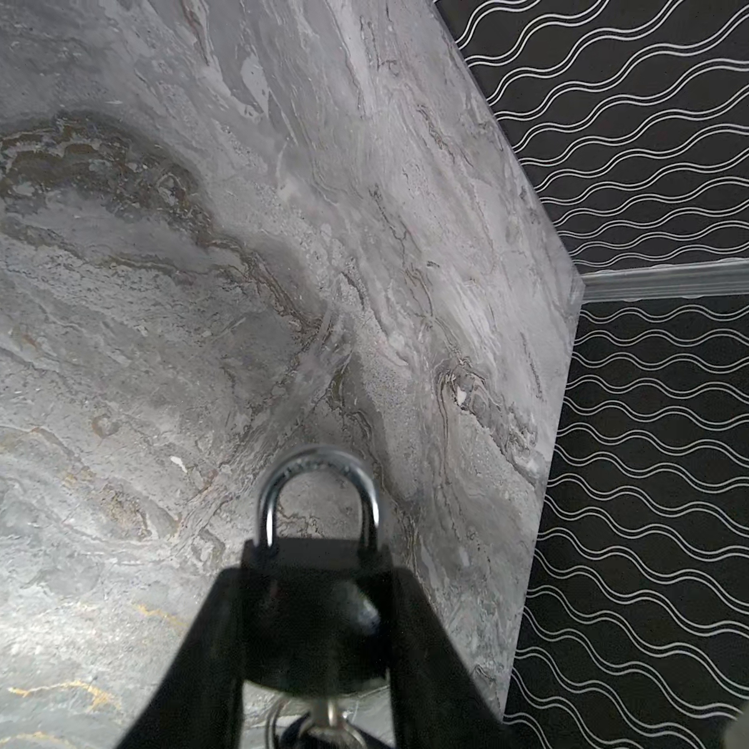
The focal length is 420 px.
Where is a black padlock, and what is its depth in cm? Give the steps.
Pixel: (314, 583)
Edges: (241, 571), (391, 571)
Apparent span = 391 - 241 = 150 px
Actual span ≈ 3.0 cm
Depth = focal length · actual span / apparent span = 420 · 3.0 / 150 = 8.4 cm
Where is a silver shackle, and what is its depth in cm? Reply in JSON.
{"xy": [306, 459], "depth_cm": 8.6}
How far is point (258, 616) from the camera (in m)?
0.082
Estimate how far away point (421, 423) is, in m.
0.431
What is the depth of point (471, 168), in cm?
48.0
